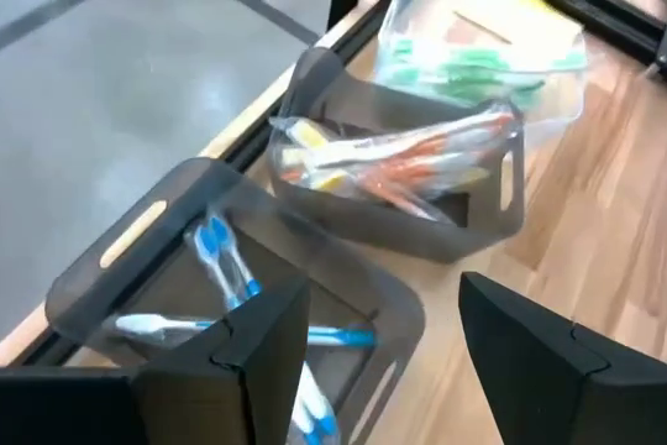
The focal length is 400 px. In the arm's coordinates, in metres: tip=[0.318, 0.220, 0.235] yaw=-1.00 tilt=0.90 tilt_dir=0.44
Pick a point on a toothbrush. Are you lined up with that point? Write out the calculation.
Toothbrush: at (222, 234)
Where the gripper would land, going straight down: (326, 395)
Gap right in the image ~ -0.083 m
Gap up in the image ~ 0.116 m
Image right, in the arm's axes = (cos(yaw), sin(yaw)) = (cos(-1.00), sin(-1.00)) = (0.540, -0.841)
Image up, in the arm's axes = (-sin(yaw), cos(yaw)) = (0.841, 0.540)
Move = gap right * image right + gap up * image up = -0.083 * (0.540, -0.841) + 0.116 * (0.841, 0.540) = (0.053, 0.132) m
Goal = tip + move = (0.318, 0.220) + (0.053, 0.132) = (0.371, 0.352) m
Length of the move = sqrt(0.053**2 + 0.132**2) = 0.142 m
Lined up (within 0.02 m)? 0.142 >= 0.02, so no
